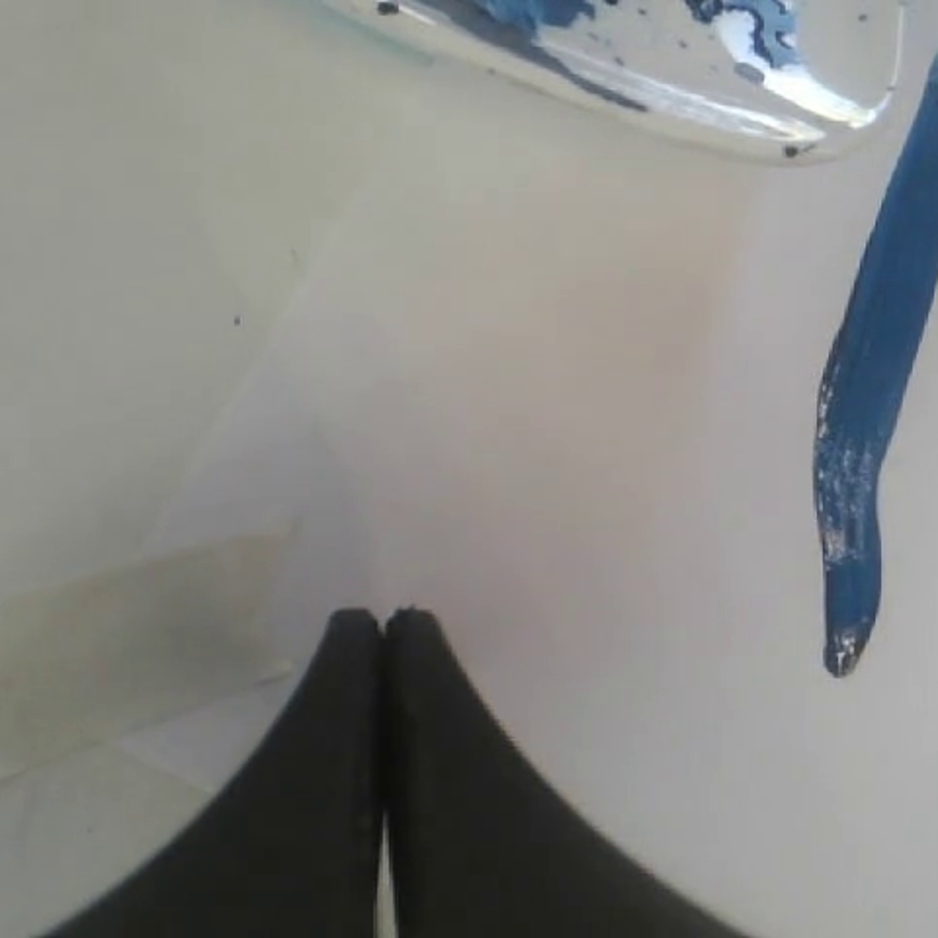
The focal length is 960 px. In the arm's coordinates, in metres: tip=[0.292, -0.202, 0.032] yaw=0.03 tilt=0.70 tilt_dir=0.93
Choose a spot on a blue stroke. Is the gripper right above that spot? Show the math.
Blue stroke: pixel (880, 374)
Going straight down, the gripper lands at: (380, 681)
Gap right in the picture ≈ 0.098 m
Gap up in the picture ≈ 0.049 m
Picture right, in the arm's axes = (cos(yaw), sin(yaw)) = (cos(0.03), sin(0.03)) = (1.000, 0.030)
Picture up, in the arm's axes = (-sin(yaw), cos(yaw)) = (-0.030, 1.000)
Move = gap right × picture right + gap up × picture up = 0.098 × (1.000, 0.030) + 0.049 × (-0.030, 1.000) = (0.097, 0.052) m
Target = tip + move = (0.292, -0.202) + (0.097, 0.052) = (0.389, -0.150) m
Distance to move = √(0.097² + 0.052²) = 0.110 m
Lined up (within 0.02 m)? 0.110 ≥ 0.02, so no
